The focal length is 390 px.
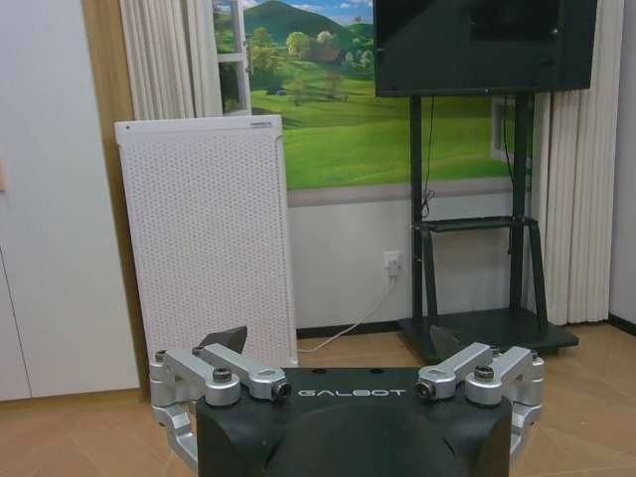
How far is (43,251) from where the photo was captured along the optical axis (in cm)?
138.1

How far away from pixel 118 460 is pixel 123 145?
3.351ft

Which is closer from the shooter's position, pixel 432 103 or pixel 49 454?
pixel 49 454

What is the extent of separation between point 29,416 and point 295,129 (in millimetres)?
1593

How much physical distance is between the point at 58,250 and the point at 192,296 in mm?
501

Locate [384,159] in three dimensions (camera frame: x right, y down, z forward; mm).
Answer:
(309, -413, 1900)

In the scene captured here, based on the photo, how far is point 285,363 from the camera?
4.897ft

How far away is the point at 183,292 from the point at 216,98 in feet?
2.763

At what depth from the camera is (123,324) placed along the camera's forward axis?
145.4cm

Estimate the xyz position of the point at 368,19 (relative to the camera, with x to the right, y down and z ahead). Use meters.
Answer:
(0.217, -1.027, 1.770)

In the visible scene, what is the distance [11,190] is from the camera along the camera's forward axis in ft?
4.372

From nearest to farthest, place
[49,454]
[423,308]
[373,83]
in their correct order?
[49,454]
[373,83]
[423,308]

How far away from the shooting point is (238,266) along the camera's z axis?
141.4 cm

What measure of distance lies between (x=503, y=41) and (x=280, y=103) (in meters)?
0.983

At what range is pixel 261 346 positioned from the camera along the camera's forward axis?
1477 millimetres

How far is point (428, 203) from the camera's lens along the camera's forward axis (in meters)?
1.963

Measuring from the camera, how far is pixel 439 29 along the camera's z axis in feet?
5.130

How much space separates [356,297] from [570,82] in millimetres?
1373

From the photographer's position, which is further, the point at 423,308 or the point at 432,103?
the point at 423,308

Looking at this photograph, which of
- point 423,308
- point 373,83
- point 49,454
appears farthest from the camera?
point 423,308

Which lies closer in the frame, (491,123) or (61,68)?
(61,68)

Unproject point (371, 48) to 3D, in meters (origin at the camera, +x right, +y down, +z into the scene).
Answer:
(0.233, -0.906, 1.795)

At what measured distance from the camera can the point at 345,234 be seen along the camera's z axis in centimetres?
195.8
